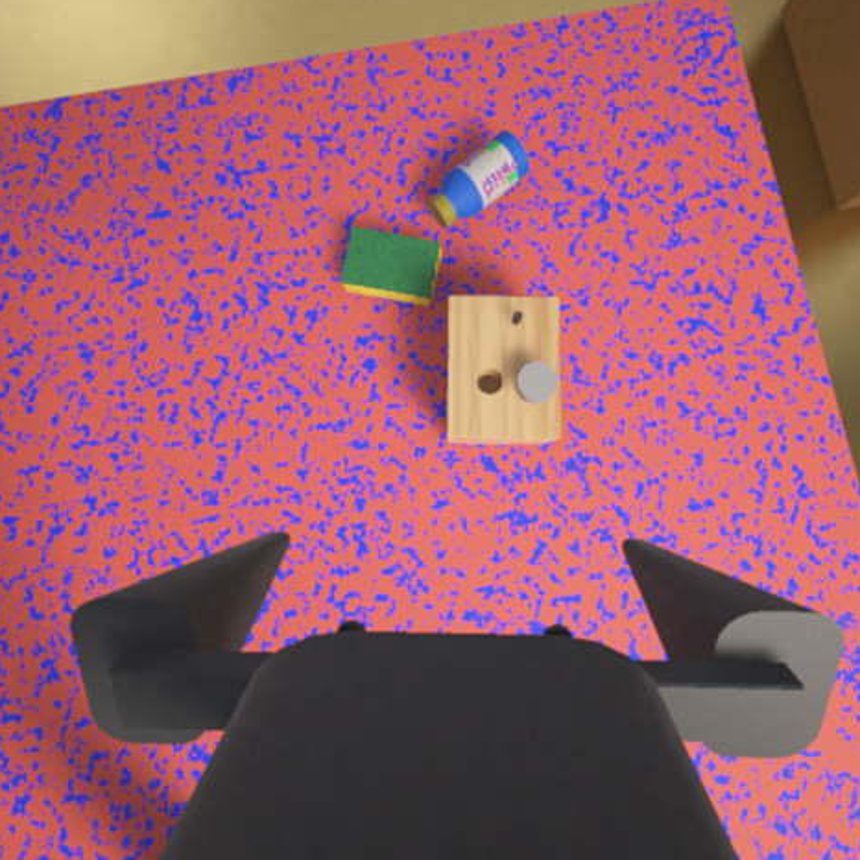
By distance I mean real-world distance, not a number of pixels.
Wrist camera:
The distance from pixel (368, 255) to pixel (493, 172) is 6 inches.
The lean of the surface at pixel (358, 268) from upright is 90°.
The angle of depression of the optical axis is 84°.
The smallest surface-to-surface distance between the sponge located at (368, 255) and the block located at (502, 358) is 1 inch.
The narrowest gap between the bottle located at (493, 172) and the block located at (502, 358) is 4 inches.
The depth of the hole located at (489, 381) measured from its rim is 1 inch.
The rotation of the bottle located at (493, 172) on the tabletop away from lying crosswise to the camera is 40°.
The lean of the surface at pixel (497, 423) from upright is 90°.
